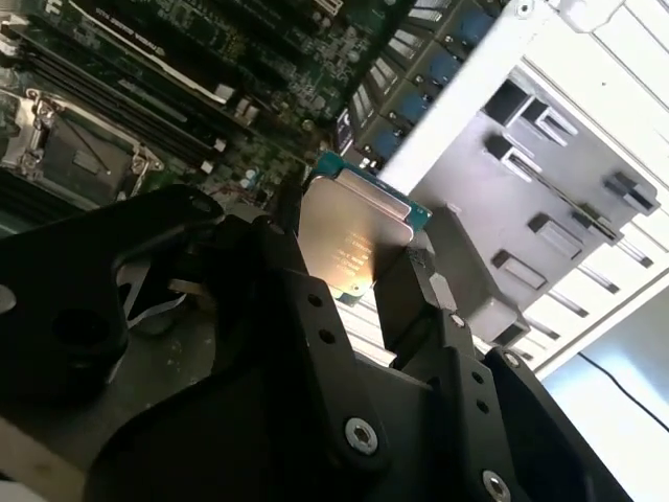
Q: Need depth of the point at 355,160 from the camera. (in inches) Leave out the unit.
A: 8.6
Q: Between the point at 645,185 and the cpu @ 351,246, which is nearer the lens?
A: cpu @ 351,246
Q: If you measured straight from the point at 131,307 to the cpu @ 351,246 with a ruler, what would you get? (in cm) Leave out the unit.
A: 7.7
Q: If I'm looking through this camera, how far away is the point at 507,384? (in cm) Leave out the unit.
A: 10.6
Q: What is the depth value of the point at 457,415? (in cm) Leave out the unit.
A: 7.8
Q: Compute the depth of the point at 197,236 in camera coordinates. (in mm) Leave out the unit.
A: 104
